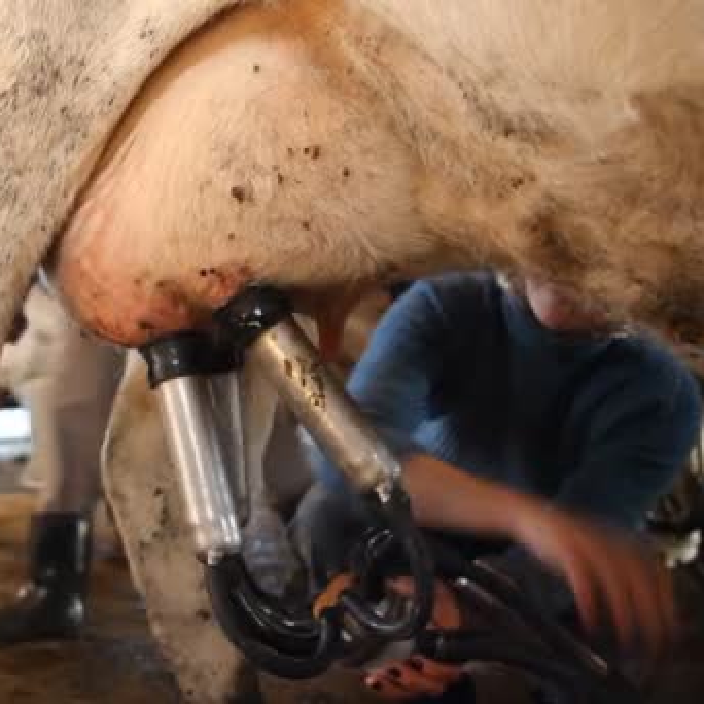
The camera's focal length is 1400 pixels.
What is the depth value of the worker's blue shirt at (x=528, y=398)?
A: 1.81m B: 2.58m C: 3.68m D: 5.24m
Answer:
A
